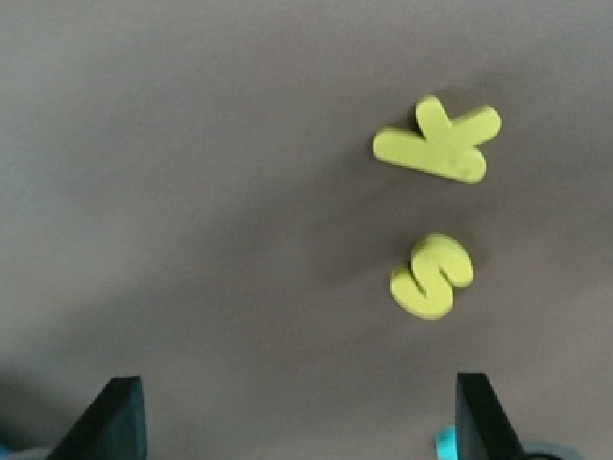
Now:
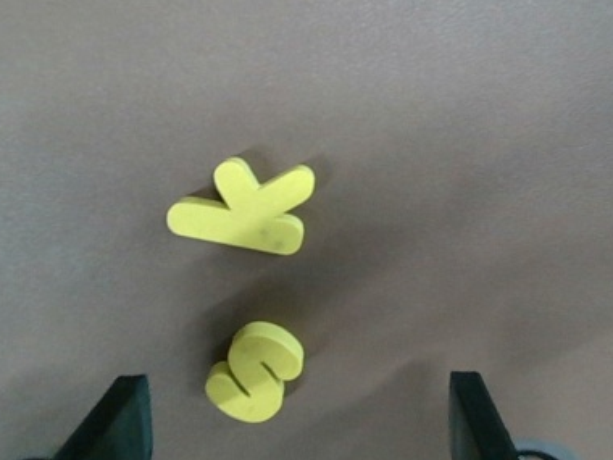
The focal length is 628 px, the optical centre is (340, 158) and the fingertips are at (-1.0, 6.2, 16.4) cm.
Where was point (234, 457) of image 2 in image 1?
[409, 348]
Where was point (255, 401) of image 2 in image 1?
[431, 301]
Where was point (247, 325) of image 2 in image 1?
[429, 236]
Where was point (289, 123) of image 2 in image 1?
[481, 68]
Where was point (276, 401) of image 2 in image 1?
[448, 303]
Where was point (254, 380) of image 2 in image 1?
[431, 284]
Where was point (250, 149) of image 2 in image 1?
[446, 88]
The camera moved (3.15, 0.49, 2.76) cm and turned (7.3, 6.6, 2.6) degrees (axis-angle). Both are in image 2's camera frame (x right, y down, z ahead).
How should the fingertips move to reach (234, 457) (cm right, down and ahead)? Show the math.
In image 1: (409, 348)
Lens distortion: small
Without the rotation = (409, 348) rotated by (-7.3, -6.6, -2.6) degrees = (349, 436)
Disparity in x = 349 - 234 = 115 px
Pixels from centre = 349 - 340 = 9 px
Depth = (focal length * move right - pixels from centre * move ahead) / disparity = (628 * 3.15 - 9 * 2.76) / 115 = (1978.2 - 24.84) / 115 = 1953.36 / 115 = 17.0 cm
Right of the camera = (x - centre x) * depth / focal length = (234 - 340) * 17.0 / 628 = -2.9 cm
Down from the camera = (y - centre y) * depth / focal length = (457 - 158) * 17.0 / 628 = 8.1 cm
From the fingertips = (right, down, depth) - fingertips = (-2.9, 8.1, 17.0) - (-1.0, 6.2, 16.4) = (-1.9, 1.9, 0.6) cm
Between the fingers? no
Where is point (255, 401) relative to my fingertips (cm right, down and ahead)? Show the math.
In image 1: (431, 301)
Lens distortion: small
Without the rotation = (431, 301) rotated by (-7.3, -6.6, -2.6) degrees = (368, 383)
Disparity in x = 368 - 255 = 113 px
Pixels from centre = 368 - 340 = 28 px
Depth = (focal length * move right - pixels from centre * move ahead) / disparity = (628 * 3.15 - 28 * 2.76) / 113 = (1978.2 - 77.28) / 113 = 1900.92 / 113 = 16.8 cm
Right of the camera = (x - centre x) * depth / focal length = (255 - 340) * 16.8 / 628 = -2.3 cm
Down from the camera = (y - centre y) * depth / focal length = (401 - 158) * 16.8 / 628 = 6.5 cm
From the fingertips = (right, down, depth) - fingertips = (-2.3, 6.5, 16.8) - (-1.0, 6.2, 16.4) = (-1.3, 0.3, 0.4) cm
Between the fingers? yes
